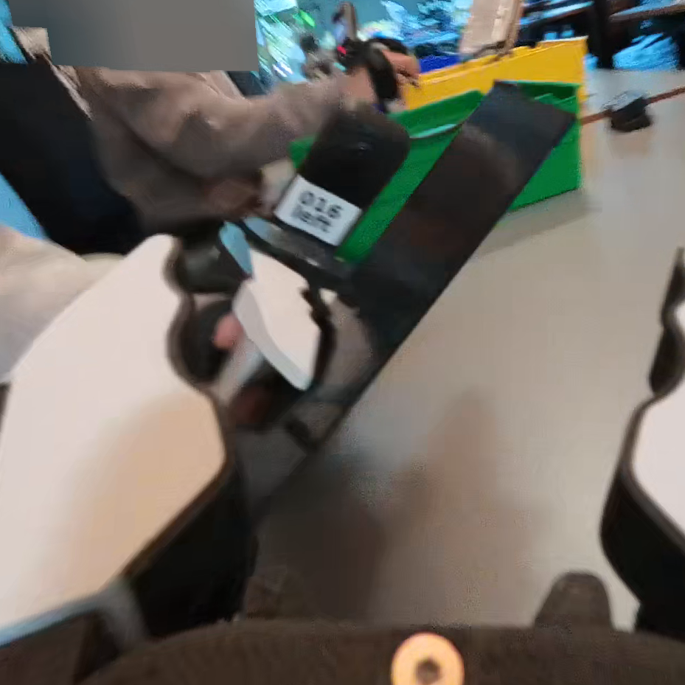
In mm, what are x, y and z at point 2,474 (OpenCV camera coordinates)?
(-39, 15, 81)

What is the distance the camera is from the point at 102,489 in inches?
3.06

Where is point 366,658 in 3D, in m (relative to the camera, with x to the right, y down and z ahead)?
(0.003, 0.027, 0.056)

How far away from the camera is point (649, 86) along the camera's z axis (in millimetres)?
892

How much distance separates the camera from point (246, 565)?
26.8 centimetres

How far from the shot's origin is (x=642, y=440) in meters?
0.075

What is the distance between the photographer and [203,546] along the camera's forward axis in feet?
0.250

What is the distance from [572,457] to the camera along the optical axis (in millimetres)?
263

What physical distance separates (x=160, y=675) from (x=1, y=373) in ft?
1.464

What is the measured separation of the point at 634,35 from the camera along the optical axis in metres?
2.839

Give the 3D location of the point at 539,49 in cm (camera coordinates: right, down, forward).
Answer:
(34.4, -51.1, 93.4)

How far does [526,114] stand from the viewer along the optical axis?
6.83 inches

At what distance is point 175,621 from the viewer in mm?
77
